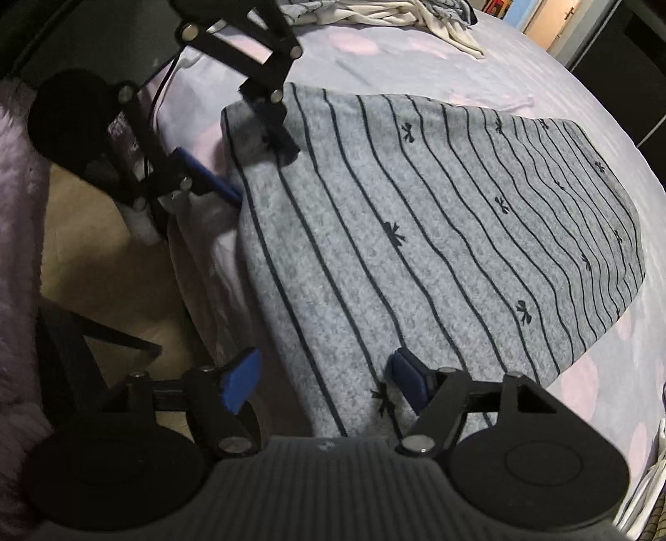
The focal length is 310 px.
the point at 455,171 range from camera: 9 inches
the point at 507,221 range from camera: 9 inches
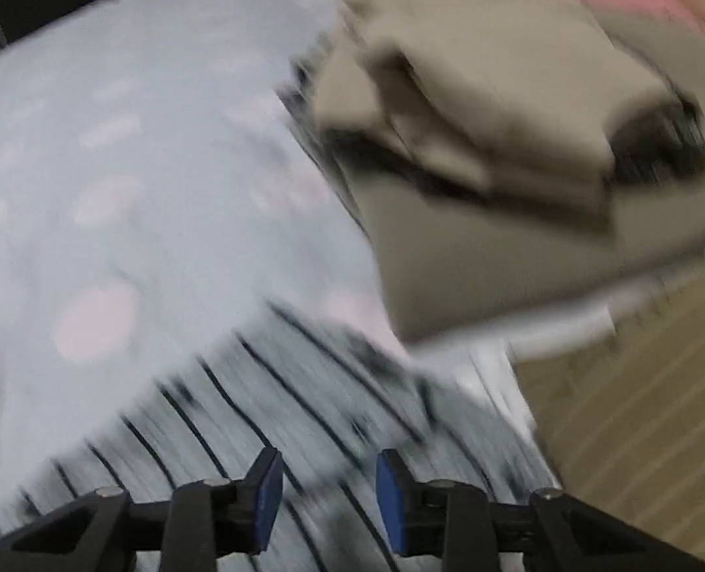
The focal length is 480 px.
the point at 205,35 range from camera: 26 inches
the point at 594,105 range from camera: 10 inches
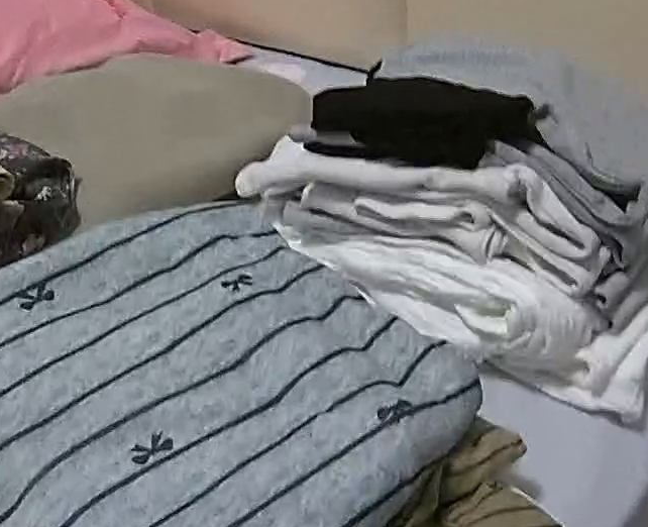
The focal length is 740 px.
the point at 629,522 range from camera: 16 inches
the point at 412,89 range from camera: 20 inches
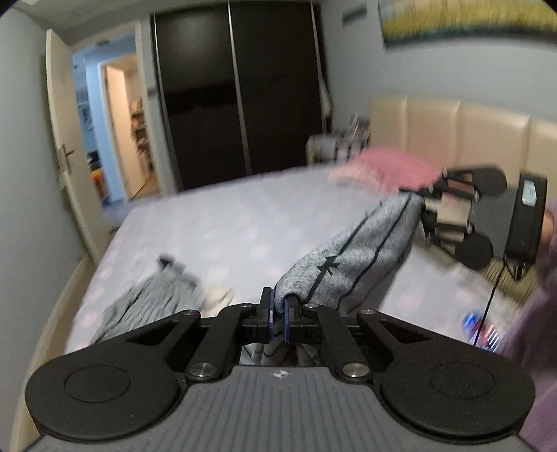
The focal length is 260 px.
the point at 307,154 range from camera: 107 inches
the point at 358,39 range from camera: 70 inches
